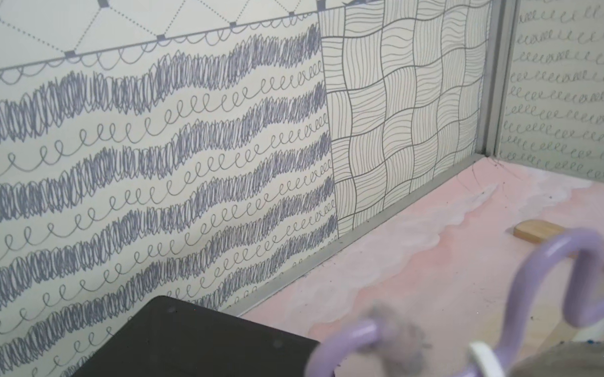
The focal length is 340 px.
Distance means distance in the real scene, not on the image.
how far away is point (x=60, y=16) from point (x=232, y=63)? 0.135 meters.
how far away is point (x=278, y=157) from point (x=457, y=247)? 0.245 meters.
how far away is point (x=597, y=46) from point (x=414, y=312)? 0.490 meters.
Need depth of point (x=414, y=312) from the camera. 0.335 meters.
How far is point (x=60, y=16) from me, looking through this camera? 0.250 meters.
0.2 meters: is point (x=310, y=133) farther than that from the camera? Yes.
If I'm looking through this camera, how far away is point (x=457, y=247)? 0.413 meters.
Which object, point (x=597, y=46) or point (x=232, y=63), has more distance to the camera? Point (x=597, y=46).
